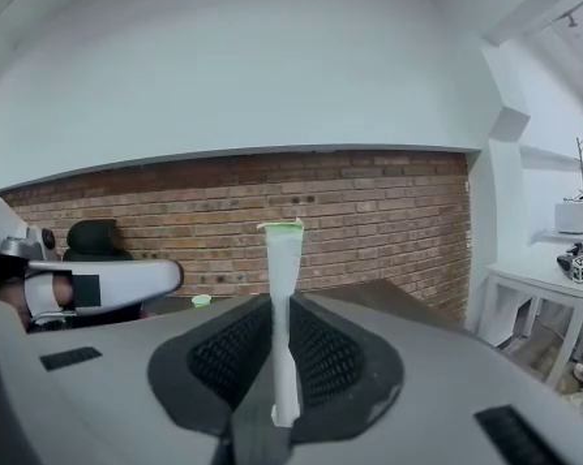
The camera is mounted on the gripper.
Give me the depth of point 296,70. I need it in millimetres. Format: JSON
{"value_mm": 693}
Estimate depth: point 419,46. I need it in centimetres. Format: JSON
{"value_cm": 72.2}
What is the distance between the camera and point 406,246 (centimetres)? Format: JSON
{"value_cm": 97.9}
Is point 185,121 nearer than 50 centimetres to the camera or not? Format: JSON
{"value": false}
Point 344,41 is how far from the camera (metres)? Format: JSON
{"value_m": 0.690}
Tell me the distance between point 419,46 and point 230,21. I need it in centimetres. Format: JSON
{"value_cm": 107.7}
